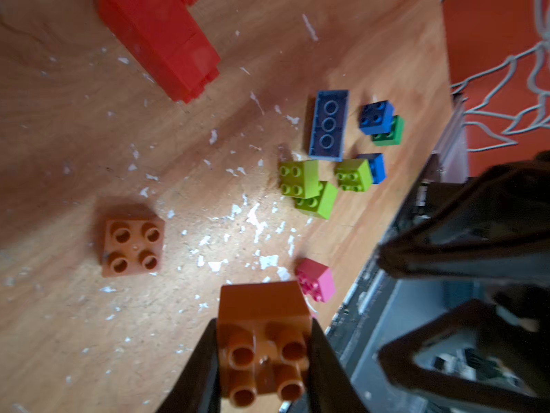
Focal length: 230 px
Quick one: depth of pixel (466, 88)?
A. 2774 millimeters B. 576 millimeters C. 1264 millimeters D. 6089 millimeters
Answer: B
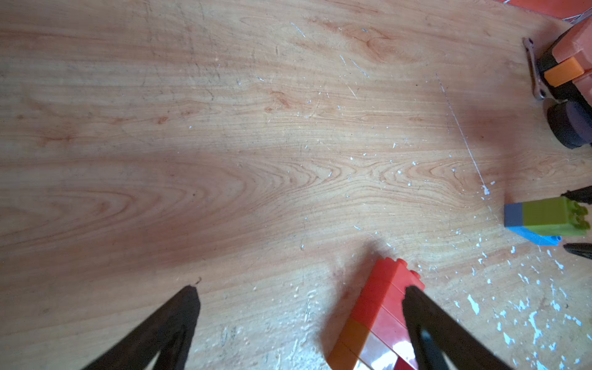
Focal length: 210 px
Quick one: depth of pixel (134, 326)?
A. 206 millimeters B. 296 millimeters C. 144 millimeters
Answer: C
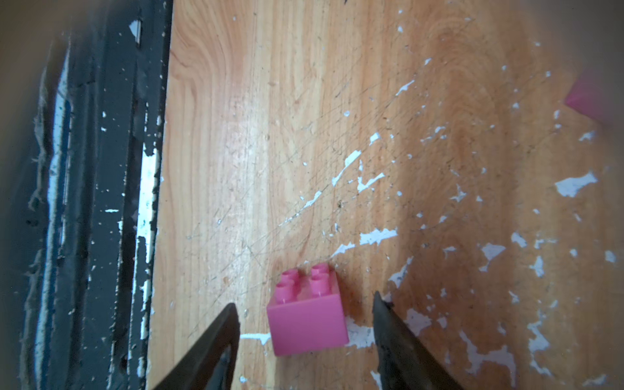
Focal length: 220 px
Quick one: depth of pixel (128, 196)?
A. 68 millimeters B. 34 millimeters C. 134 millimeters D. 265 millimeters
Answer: C
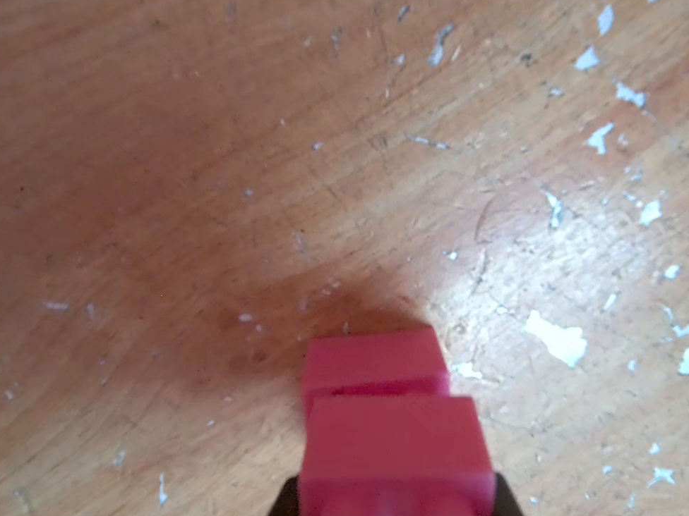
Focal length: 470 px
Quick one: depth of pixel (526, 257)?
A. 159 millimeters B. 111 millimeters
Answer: B
